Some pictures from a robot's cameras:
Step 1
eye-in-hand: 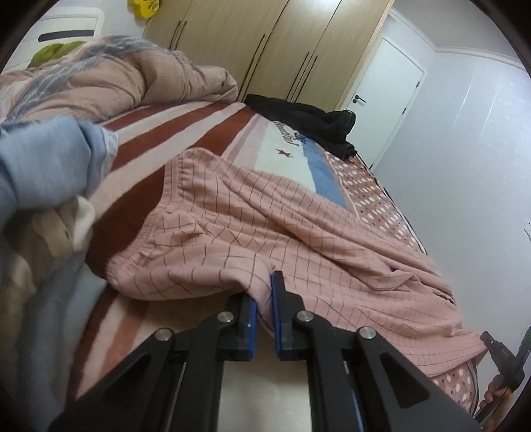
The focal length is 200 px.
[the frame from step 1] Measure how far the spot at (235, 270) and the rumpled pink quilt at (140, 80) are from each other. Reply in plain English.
Roughly 72.4 cm in a straight line.
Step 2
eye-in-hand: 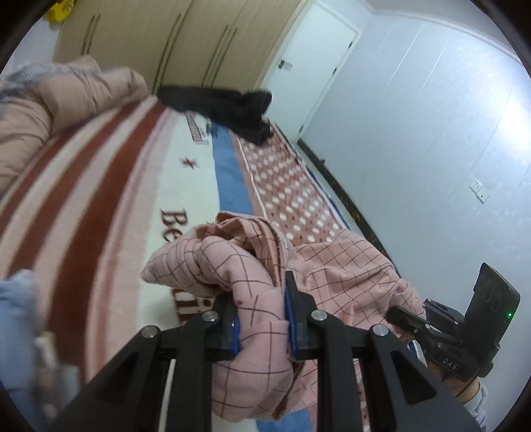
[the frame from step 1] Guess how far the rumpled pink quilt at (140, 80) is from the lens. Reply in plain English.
Roughly 45.1 cm.
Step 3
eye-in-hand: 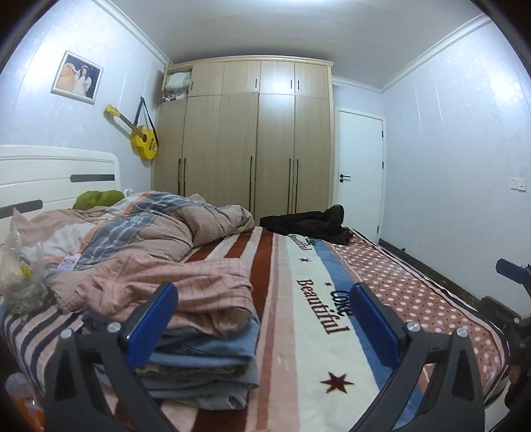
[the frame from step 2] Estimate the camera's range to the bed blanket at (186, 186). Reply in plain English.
43.4 cm, roughly.
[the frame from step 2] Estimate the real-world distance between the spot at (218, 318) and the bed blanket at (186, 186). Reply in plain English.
My estimate is 40.7 cm.
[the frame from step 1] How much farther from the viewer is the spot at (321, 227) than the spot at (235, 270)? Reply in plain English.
The gap is 17.4 cm.
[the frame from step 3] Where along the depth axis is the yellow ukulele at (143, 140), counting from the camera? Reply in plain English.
Roughly 180.4 cm.
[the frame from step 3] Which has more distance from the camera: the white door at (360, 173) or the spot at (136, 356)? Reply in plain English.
The white door at (360, 173) is more distant.
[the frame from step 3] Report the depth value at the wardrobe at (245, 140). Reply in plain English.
The depth is 207.3 cm.
